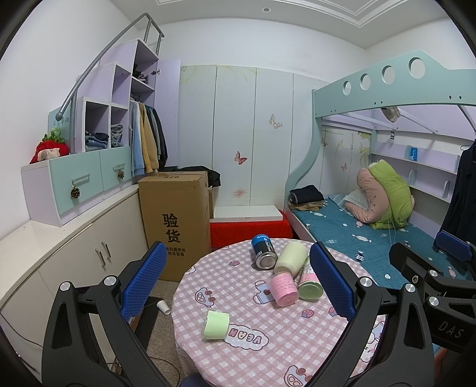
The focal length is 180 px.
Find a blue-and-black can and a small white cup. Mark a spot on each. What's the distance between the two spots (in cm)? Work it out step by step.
Blue-and-black can: at (267, 257), depth ≈ 48.5 cm
Small white cup: at (162, 305), depth ≈ 97.5 cm
Difference in the image plane ≈ 82.5 cm
Depth difference = 97.5 - 48.5 = 49.0 cm
Distance = √(difference in the image plane² + depth difference²) = √(82.5² + 49.0²) = 96.0 cm
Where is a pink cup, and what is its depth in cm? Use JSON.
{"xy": [281, 285], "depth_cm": 36.8}
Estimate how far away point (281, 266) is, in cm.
43.6
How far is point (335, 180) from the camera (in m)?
1.89
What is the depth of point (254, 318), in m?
0.33
